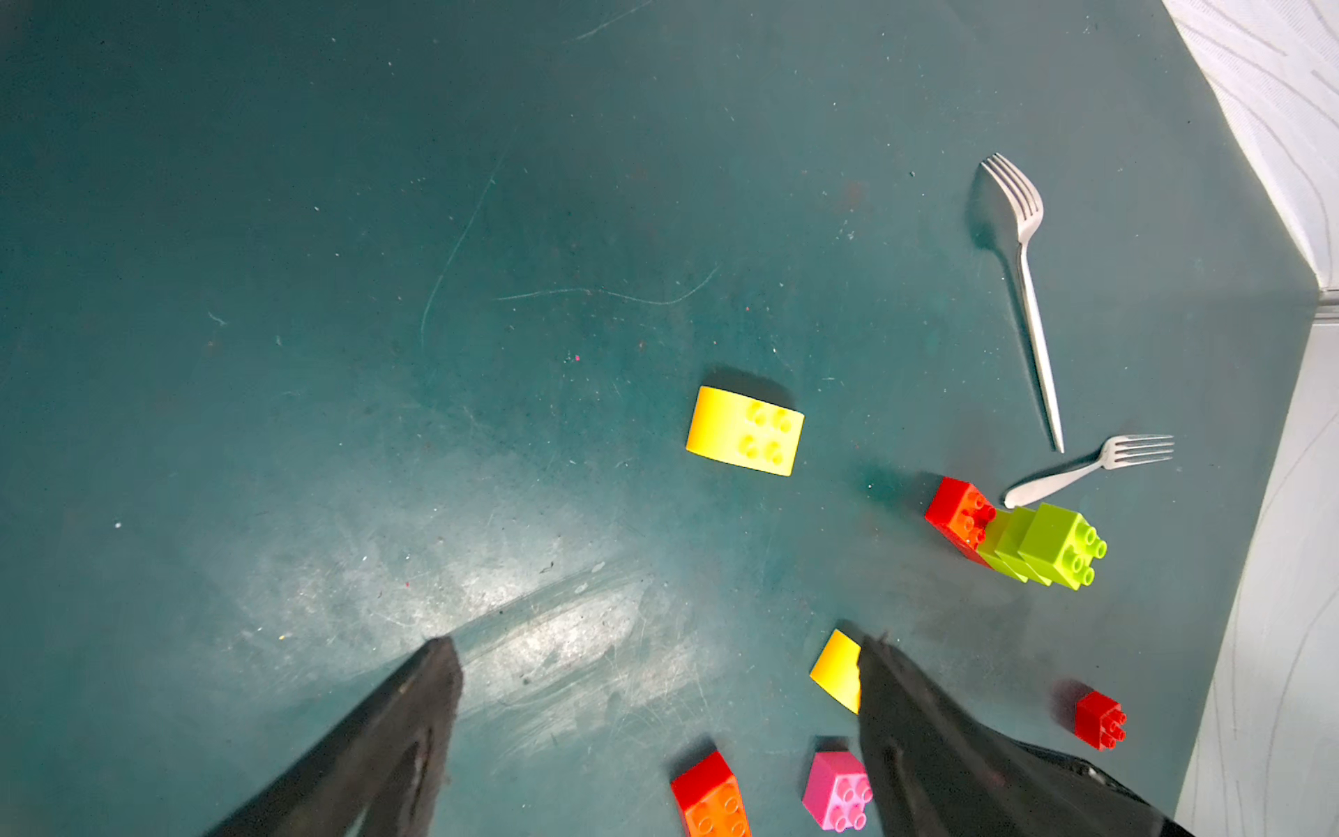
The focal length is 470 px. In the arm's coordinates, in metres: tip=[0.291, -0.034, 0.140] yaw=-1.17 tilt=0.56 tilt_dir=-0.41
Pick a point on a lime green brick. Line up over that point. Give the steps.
Lime green brick: at (1062, 545)
Going straight down, the gripper lands at: (543, 498)
Error right in the image: about 0.261 m
Error up in the image: about -0.036 m
Image right, in the arm's axes = (cos(yaw), sin(yaw)) = (cos(-1.17), sin(-1.17)) = (0.390, -0.921)
Image up, in the arm's axes = (-sin(yaw), cos(yaw)) = (0.921, 0.390)
Move = error right * image right + error up * image up = 0.261 * (0.390, -0.921) + (-0.036) * (0.921, 0.390) = (0.069, -0.254) m
New position = tip + move = (0.291, -0.034) + (0.069, -0.254) = (0.360, -0.288) m
Distance to move = sqrt(0.069^2 + (-0.254)^2) = 0.263 m
Lined up to begin with (within 0.02 m)? 0.263 >= 0.02, so no
